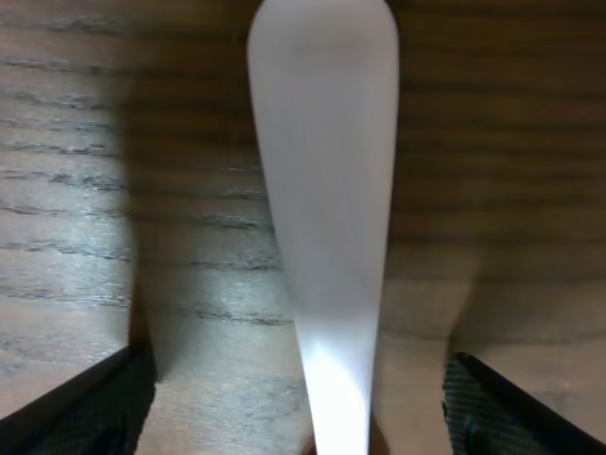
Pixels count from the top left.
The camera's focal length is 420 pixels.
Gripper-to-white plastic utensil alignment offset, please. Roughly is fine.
Right 0 centimeters / up 7 centimeters
